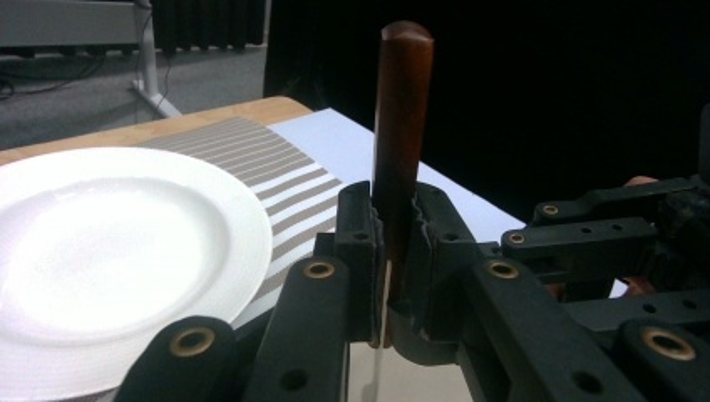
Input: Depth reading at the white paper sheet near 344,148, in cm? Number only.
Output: 47.8
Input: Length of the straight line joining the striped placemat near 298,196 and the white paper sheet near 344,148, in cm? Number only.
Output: 12.8
